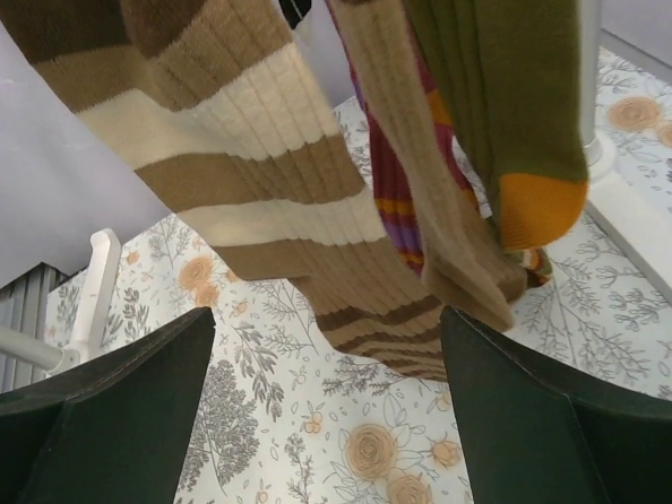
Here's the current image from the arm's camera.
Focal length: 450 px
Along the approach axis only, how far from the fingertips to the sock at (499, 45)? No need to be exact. It's 3 inches.
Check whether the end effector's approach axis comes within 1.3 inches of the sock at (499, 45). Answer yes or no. no
